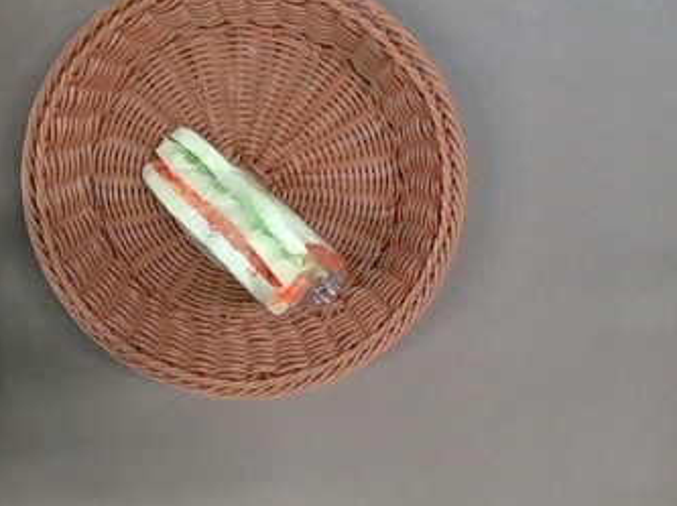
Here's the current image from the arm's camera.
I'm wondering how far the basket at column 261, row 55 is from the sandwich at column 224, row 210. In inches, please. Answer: My estimate is 4.7 inches.
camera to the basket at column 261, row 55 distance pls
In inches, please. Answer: Its depth is about 21.1 inches.
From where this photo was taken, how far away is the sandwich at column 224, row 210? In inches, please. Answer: 19.4 inches.
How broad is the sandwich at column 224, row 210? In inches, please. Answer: The sandwich at column 224, row 210: about 2.1 inches.
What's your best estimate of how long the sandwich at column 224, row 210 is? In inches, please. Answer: close to 6.2 inches
